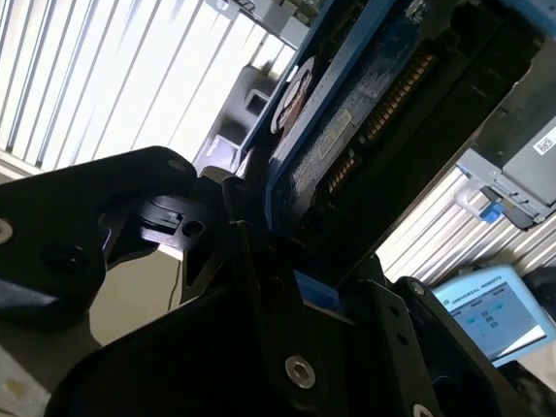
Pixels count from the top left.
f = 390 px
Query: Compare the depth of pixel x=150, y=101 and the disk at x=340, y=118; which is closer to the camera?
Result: disk at x=340, y=118
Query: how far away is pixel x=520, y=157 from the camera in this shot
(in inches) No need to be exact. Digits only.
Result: 13
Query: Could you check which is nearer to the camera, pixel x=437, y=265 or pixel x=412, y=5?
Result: pixel x=412, y=5
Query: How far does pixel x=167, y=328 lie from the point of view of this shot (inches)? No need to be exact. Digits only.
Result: 3
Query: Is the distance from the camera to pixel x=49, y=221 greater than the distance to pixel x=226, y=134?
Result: No
